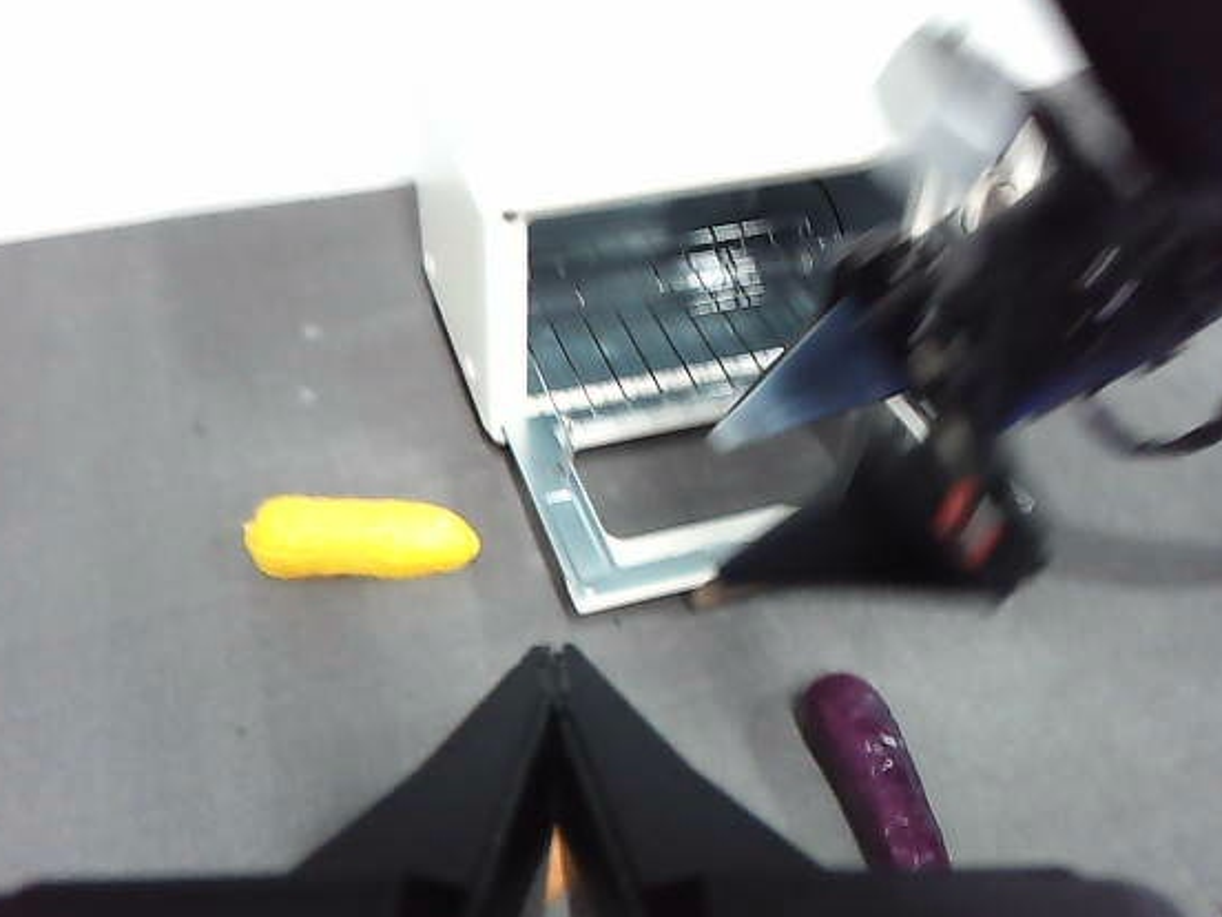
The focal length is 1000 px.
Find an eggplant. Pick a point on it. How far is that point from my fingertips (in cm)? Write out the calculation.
Where the fingertips would meet: at (560, 717), depth ≈ 12.3 cm
Eggplant: at (857, 745), depth ≈ 50.2 cm
Forward = object depth - fingertip depth = 50.2 - 12.3 = 37.9 cm
Right of the fingertips ≈ 15.1 cm
Down from the fingertips ≈ 10.5 cm
Distance = √(forward² + right² + down²) = √(37.9² + 15.1² + 10.5²) = 42.1 cm
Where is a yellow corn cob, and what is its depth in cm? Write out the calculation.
Pixel: (297, 534)
Opposite edges: (244, 537), (477, 537)
Size in the image = 477 - 244 = 233 px
Physical size ≈ 13.5 cm
Distance = focal length · physical size / size in the image = 1000 · 13.5 / 233 = 57.9 cm
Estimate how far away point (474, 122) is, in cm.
58.0
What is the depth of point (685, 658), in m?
0.576
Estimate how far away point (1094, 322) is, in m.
0.296
